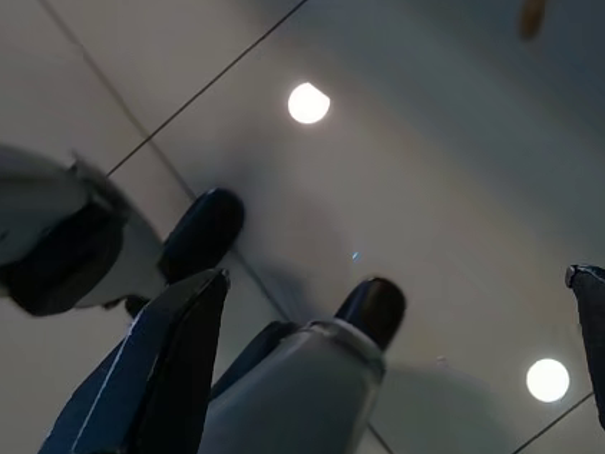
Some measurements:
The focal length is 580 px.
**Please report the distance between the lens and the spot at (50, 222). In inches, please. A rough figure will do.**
15 in

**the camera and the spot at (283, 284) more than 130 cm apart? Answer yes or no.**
no

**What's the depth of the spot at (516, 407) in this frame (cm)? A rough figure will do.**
64 cm

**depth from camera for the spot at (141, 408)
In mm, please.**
74 mm

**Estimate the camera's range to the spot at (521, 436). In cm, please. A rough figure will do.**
64 cm

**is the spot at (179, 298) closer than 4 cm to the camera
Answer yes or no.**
no

